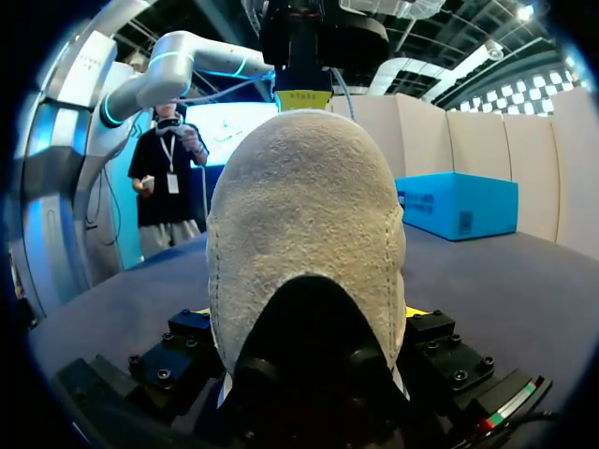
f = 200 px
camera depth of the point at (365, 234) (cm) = 6.3
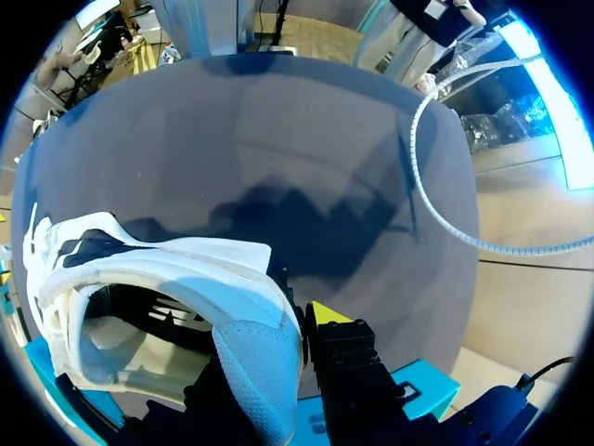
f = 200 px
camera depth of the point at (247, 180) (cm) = 25.2
